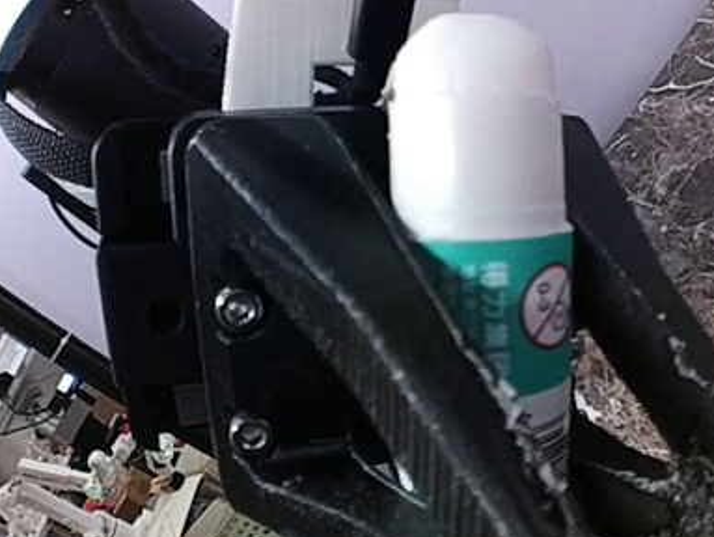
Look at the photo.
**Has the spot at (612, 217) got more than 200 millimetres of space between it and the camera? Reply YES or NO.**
NO

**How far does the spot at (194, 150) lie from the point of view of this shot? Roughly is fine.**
90 millimetres

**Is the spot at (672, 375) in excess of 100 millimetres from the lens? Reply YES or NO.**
NO

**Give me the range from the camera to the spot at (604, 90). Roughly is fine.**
708 millimetres

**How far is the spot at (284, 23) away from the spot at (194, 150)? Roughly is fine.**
38 millimetres

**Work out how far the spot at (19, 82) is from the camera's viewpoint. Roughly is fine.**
156 millimetres

